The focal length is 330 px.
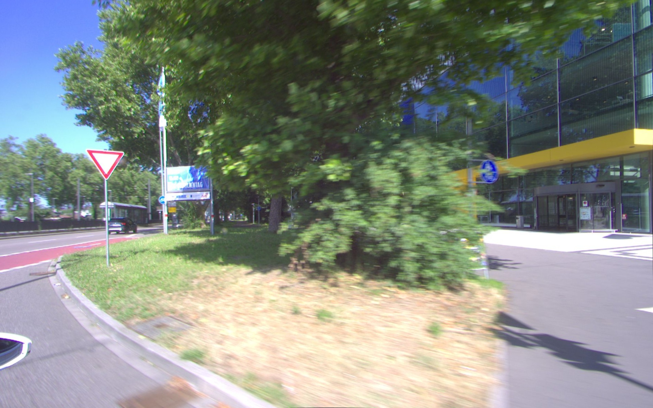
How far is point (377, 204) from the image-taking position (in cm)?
550

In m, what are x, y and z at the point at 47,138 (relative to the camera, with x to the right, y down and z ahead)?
(-58.64, -14.46, 70.00)

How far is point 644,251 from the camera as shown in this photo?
42.2ft

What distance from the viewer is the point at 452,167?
21.5ft

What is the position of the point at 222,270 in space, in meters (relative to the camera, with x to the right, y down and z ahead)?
(-2.29, 1.28, 7.33)

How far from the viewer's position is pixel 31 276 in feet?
28.2

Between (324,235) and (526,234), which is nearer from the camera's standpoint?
(324,235)

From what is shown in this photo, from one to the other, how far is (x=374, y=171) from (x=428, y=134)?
6.28 feet

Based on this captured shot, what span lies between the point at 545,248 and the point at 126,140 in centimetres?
3287

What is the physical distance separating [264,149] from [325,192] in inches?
51.0

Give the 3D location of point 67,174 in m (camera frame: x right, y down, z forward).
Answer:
(-55.25, -7.39, 71.14)

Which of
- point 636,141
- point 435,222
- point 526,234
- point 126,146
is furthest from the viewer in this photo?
point 126,146

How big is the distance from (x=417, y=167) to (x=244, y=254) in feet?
23.8

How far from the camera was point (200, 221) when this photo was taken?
106 ft

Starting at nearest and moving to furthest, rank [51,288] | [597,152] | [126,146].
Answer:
1. [51,288]
2. [597,152]
3. [126,146]

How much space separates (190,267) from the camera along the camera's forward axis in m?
8.09

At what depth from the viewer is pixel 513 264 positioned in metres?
11.4

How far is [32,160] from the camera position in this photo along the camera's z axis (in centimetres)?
6359

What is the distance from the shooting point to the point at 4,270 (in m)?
9.37

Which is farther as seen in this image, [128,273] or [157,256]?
[157,256]

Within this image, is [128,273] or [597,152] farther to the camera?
[597,152]

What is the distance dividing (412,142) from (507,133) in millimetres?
24191

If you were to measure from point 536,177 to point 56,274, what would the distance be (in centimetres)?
6343
